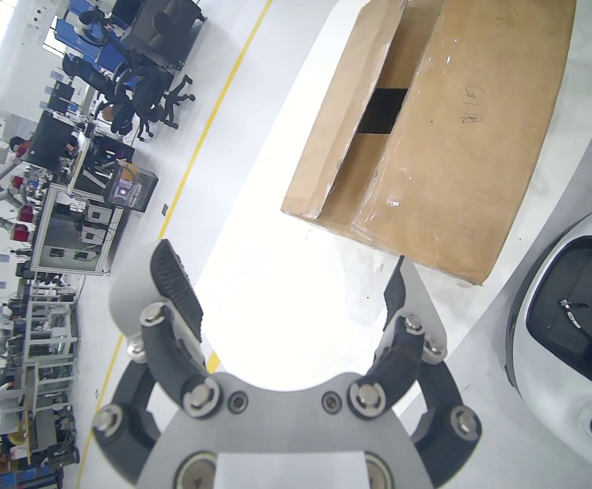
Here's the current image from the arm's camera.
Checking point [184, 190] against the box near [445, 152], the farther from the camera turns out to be point [184, 190].
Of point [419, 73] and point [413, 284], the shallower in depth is point [413, 284].
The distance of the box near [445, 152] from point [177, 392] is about 10.2 inches.
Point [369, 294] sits 15.1 inches from the camera.
